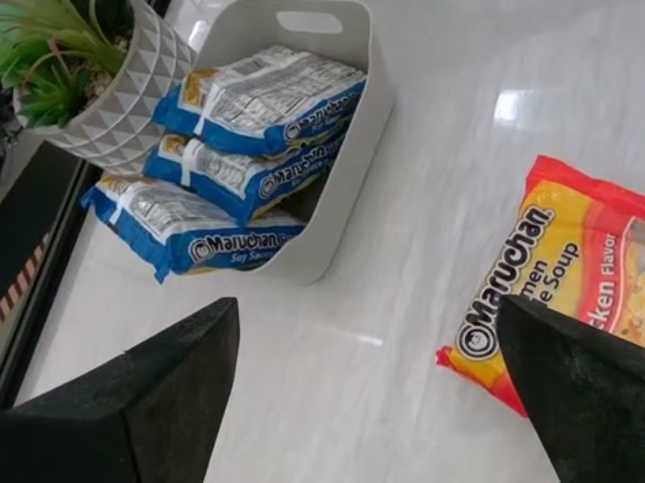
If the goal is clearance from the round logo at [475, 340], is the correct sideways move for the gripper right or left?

Left

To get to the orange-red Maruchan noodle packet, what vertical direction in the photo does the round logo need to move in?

Up

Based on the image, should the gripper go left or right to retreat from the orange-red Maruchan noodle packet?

Left

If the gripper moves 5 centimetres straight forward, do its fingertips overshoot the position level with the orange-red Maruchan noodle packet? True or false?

False

